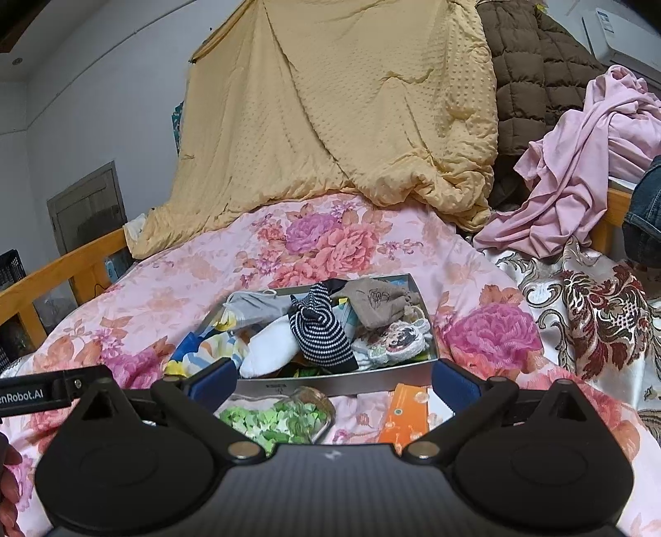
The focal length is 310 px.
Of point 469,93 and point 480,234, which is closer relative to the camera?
point 480,234

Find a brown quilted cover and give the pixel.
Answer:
(533, 54)

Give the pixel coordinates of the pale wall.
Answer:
(103,82)

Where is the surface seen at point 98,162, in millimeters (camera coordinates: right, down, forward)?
(-1371, -725, 1273)

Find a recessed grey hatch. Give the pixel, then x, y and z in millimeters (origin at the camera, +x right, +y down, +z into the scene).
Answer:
(89, 206), at (-1523, -498, 1398)

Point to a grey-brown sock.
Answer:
(374, 305)

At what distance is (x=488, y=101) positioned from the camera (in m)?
0.55

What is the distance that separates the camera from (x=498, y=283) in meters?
0.40

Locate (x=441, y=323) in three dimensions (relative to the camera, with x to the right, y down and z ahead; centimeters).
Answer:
(14.0, 4.7, 38.3)

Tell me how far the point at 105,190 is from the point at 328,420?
1.82 m

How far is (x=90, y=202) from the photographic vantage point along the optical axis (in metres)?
1.38

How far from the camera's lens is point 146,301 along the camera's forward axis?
0.49 metres

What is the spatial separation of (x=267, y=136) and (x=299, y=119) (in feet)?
0.39

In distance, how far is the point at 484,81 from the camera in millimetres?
539

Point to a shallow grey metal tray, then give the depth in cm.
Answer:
(331,382), 31.1 cm

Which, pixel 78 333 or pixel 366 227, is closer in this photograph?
pixel 78 333

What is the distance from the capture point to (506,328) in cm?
33.8

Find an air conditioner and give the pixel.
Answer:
[620,36]

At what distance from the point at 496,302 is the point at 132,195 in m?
1.70

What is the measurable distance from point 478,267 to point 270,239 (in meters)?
0.47

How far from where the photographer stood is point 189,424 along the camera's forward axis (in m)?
0.06

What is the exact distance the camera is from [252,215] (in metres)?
0.79
